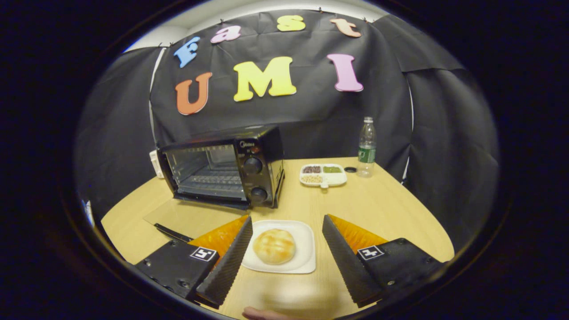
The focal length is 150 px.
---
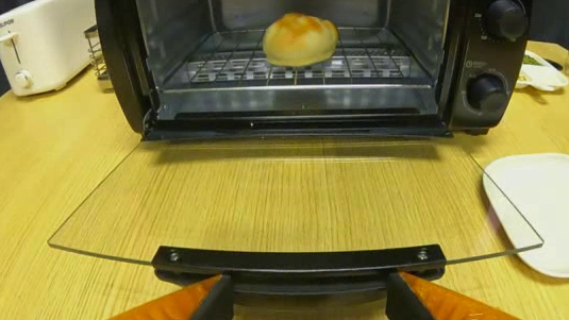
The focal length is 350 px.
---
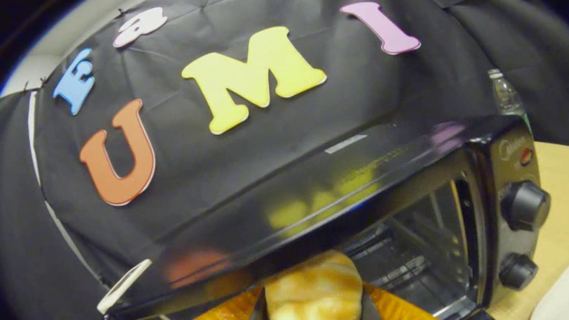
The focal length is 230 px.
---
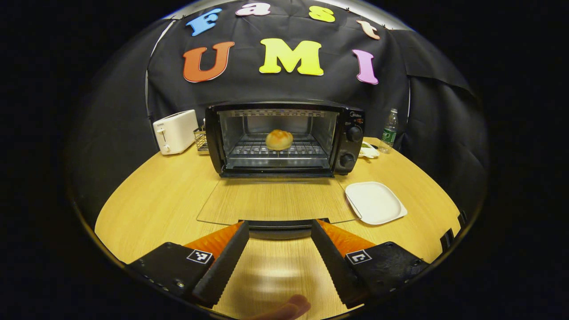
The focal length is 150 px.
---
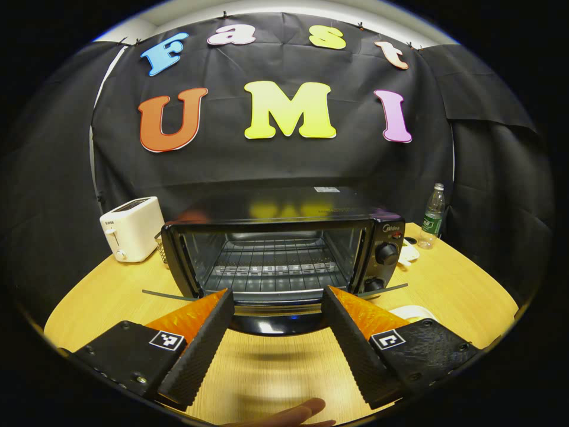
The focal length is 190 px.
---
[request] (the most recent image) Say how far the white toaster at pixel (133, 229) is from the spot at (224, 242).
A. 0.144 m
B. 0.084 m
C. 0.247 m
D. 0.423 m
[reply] C.
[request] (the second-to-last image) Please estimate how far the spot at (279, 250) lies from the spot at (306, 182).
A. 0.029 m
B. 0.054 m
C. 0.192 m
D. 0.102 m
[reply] C.
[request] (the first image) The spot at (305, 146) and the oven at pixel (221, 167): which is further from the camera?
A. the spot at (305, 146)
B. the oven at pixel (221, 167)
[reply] A.
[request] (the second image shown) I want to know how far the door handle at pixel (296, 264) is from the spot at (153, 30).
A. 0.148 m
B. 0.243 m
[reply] B.
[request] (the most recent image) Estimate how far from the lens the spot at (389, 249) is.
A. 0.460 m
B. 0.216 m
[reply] B.
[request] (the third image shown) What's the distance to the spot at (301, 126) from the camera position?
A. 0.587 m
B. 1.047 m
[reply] A.
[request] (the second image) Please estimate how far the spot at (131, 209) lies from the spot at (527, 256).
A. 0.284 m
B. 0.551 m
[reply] A.
